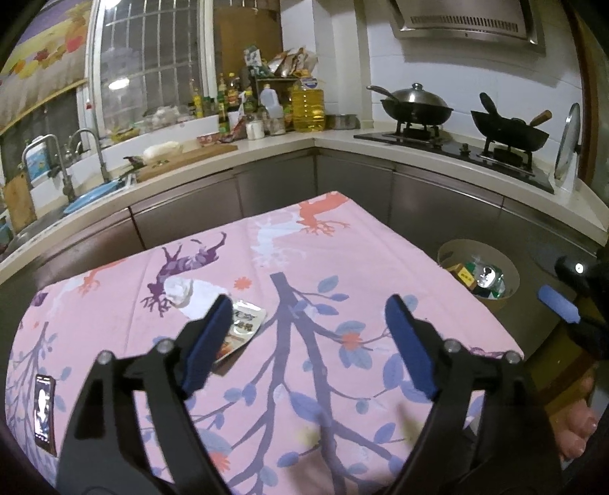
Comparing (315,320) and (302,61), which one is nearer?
(315,320)

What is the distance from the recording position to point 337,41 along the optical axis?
0.992 metres

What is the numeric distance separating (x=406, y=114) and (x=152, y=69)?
4.442ft

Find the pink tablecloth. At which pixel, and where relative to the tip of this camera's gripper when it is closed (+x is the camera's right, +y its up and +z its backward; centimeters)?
(343,259), offset (6.3, 0.1, -28.8)

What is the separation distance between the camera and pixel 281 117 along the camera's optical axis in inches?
41.37

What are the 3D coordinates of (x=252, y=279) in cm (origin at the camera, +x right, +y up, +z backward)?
(-9.5, -6.5, -38.7)

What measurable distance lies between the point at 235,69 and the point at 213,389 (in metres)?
1.460

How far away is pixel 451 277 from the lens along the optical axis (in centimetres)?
34.4

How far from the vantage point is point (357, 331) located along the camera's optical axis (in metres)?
0.294

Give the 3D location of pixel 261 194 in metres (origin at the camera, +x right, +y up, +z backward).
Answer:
(-0.175, 0.177, -0.865)

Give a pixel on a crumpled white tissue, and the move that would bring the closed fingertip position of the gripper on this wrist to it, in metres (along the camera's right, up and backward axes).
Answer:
[182, 291], offset (-0.211, -0.051, -0.217)

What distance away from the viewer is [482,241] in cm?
54.6

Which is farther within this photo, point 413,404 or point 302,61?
point 302,61

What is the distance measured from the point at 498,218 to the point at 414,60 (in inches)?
36.58

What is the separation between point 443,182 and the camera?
1.942 feet

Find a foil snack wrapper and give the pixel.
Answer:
(240, 331)

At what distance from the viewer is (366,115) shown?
3.852 ft

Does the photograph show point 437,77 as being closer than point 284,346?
No

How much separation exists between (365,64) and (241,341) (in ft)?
4.596

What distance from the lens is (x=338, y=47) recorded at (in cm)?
100.9
